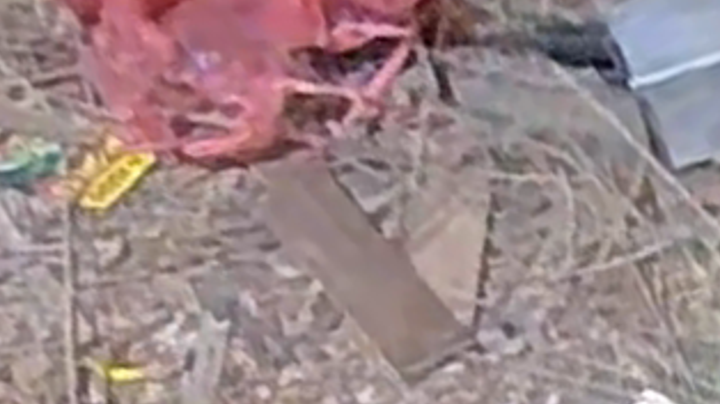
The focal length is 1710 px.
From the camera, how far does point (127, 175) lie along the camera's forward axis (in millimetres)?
1137

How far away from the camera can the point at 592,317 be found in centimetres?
109.9

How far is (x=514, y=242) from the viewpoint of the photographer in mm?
1145

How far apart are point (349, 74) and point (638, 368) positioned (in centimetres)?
29.5

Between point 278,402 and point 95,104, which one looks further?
point 95,104

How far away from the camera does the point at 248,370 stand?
41.63 inches

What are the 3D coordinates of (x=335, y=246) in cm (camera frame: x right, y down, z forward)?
(-1.6, 2.9, 112.4)

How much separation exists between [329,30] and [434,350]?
0.262 meters

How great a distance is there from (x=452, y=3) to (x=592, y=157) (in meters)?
0.169

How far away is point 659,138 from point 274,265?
27.2cm

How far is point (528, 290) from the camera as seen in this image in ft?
3.656

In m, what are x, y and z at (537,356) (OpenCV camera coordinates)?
(0.112, 0.097, 1.078)

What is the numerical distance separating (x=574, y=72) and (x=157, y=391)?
1.325 feet

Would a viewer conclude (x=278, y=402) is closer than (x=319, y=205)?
Yes

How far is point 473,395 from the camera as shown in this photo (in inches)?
41.59

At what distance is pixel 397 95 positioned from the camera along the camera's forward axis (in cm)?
119.6

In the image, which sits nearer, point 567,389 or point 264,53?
point 567,389

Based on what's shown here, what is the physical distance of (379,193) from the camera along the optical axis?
3.805 feet

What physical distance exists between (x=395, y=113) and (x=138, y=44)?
184 mm

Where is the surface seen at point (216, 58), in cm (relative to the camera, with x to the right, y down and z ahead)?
(-9.8, -9.8, 117.5)

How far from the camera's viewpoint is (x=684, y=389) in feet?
3.487
